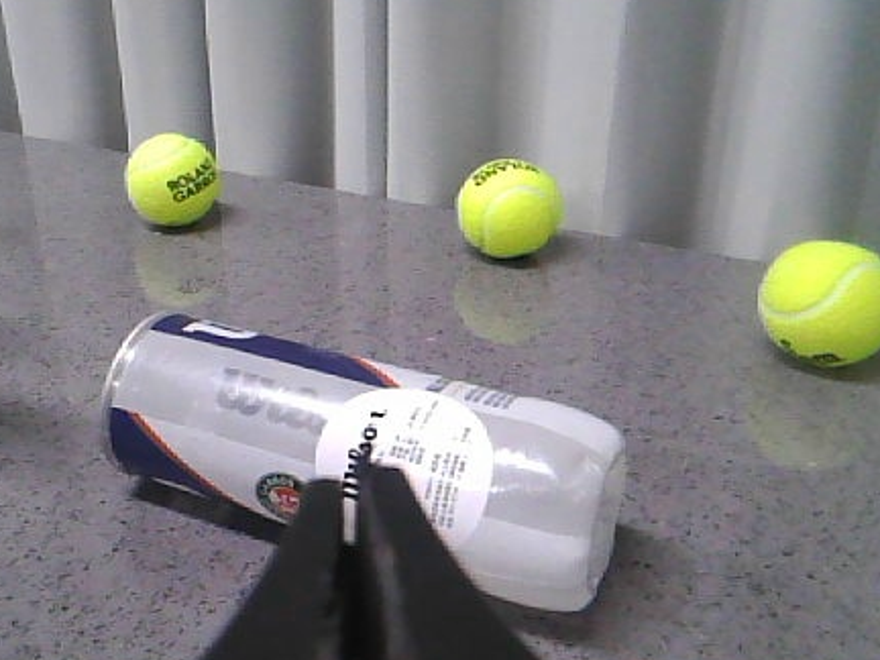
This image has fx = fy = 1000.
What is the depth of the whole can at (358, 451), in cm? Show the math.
Actual size ≈ 21.5 cm
Opposite edges: (107, 379), (616, 525)
Apparent size = √((616 - 107)² + (525 - 379)²) = 530 px
Depth = focal length × actual size / apparent size = 1000 × 21.5 / 530 = 40.6 cm
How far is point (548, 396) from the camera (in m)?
0.525
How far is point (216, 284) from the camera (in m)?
0.660
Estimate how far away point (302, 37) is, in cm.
79.4
